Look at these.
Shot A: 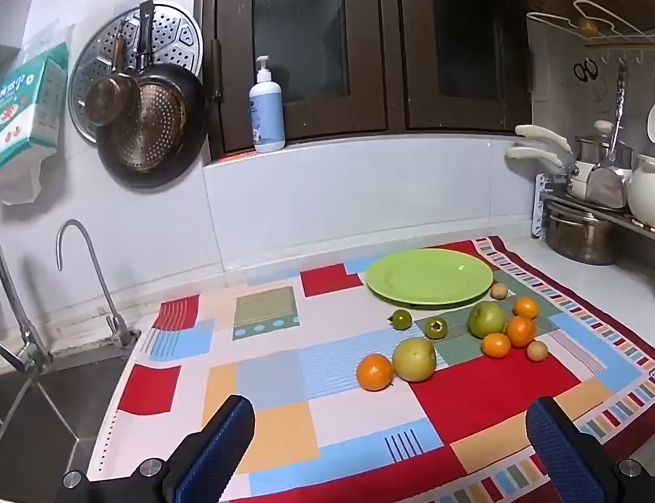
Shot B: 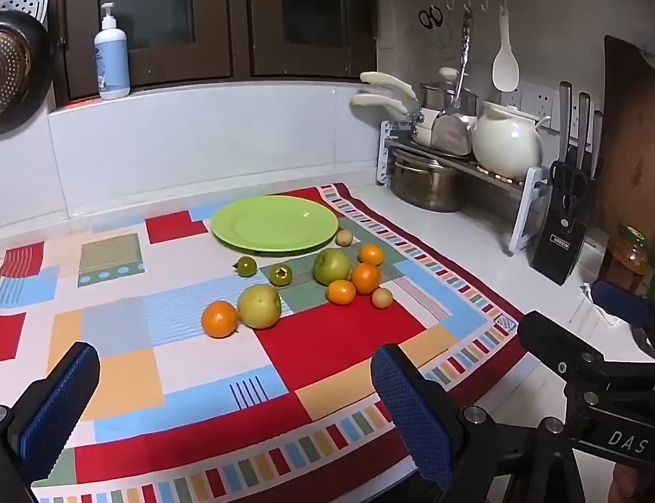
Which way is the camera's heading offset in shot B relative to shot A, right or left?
right

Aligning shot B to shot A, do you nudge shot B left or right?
right

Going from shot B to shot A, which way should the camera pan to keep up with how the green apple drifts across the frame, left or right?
right

